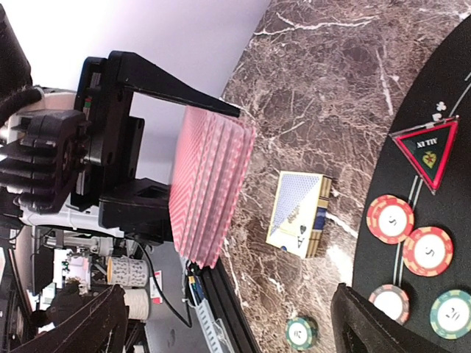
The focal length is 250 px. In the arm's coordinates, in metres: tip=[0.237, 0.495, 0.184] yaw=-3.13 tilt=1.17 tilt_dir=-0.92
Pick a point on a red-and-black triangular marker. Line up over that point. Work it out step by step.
Red-and-black triangular marker: pixel (425, 143)
Where the gripper would land: (385, 275)
Error right in the picture ≈ 0.063 m
Error up in the picture ≈ 0.102 m
Picture right, in the arm's axes = (cos(yaw), sin(yaw)) = (cos(-3.13), sin(-3.13)) = (-1.000, -0.012)
Picture up, in the arm's axes = (-sin(yaw), cos(yaw)) = (0.012, -1.000)
Move = error right × picture right + error up × picture up = 0.063 × (-1.000, -0.012) + 0.102 × (0.012, -1.000) = (-0.062, -0.103) m
Target = tip + move = (0.237, 0.495) + (-0.062, -0.103) = (0.175, 0.392) m
Distance to move = √((-0.062)² + (-0.103)²) = 0.120 m
Already lined up (within 0.02 m)? 0.120 ≥ 0.02, so no
